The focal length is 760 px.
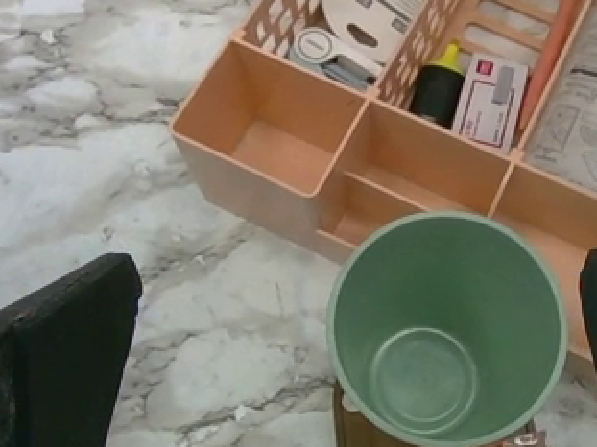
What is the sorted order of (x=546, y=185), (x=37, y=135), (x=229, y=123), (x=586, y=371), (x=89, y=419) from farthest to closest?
(x=37, y=135) > (x=229, y=123) > (x=586, y=371) > (x=546, y=185) > (x=89, y=419)

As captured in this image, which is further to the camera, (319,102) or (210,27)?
(210,27)

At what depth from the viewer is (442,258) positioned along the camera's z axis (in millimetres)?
317

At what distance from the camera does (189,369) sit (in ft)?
1.41

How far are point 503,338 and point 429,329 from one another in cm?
6.3

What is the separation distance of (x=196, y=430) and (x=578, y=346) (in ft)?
0.68

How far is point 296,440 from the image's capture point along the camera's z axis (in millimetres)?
412

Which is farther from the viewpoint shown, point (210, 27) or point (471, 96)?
point (210, 27)

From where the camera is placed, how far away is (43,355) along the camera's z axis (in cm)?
11.4

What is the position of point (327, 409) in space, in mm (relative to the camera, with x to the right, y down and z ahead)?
(17, 100, 416)

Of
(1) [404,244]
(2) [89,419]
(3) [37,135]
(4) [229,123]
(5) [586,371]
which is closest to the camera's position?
(2) [89,419]

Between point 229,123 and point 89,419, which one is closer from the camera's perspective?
point 89,419

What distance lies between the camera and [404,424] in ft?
1.24

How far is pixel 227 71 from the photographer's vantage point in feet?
1.35

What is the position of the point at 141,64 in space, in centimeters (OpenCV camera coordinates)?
(-10.2, -10.5, 50.4)

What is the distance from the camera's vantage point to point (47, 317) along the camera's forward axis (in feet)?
0.38

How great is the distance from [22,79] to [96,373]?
1.367 ft

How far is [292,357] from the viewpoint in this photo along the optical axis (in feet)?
1.40

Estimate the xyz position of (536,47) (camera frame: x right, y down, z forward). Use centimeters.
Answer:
(15.8, -11.7, 48.1)

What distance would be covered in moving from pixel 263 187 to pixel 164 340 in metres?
0.11

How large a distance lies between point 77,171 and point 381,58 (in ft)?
0.66

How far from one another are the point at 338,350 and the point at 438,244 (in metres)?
0.06

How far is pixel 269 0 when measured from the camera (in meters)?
0.42
